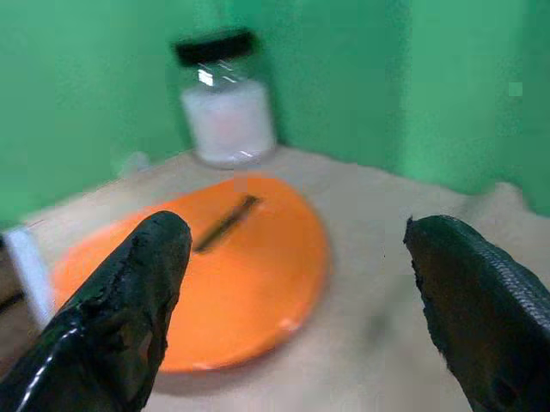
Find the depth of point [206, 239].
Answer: 13.5 in.
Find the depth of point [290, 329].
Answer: 9.5 in.
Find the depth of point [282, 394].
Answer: 8.4 in.
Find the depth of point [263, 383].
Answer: 8.7 in.
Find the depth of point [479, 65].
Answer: 11.3 in.
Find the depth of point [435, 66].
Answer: 12.4 in.
